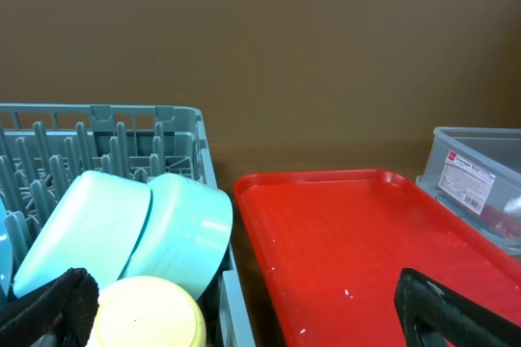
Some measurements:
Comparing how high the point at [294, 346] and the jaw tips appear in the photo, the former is lower.
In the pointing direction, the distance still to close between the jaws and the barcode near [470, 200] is 292mm.
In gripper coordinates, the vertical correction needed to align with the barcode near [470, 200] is 145mm down.
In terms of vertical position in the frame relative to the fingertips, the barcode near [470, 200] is further up.
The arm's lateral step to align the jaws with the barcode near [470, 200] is 303mm to the right.
